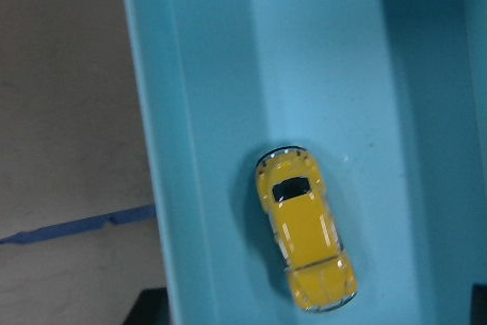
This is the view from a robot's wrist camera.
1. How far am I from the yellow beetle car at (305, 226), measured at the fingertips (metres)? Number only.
0.176
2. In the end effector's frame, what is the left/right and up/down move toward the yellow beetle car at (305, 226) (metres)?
0.004 right, then 0.031 down
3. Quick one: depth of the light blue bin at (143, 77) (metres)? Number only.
0.269
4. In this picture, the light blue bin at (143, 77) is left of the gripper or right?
left
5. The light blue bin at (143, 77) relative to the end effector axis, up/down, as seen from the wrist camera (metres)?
0.071 up
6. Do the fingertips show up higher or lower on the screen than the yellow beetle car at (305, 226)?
lower
